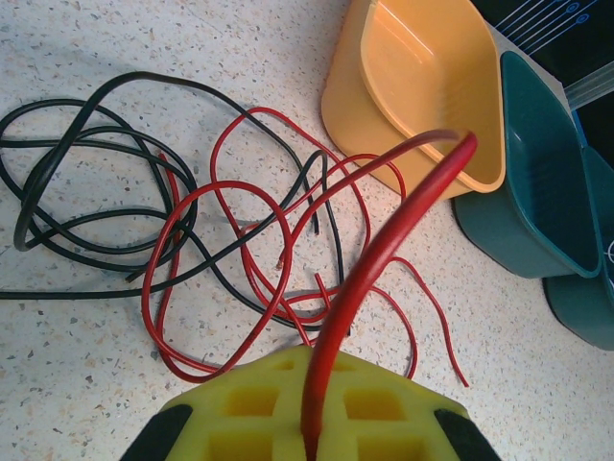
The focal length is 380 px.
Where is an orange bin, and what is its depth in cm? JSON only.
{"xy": [414, 69], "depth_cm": 40.5}
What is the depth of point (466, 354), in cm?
31.0
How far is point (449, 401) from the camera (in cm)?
6.4
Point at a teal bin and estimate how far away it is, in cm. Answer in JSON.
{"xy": [531, 240], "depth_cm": 31.6}
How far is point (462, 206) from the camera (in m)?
0.349
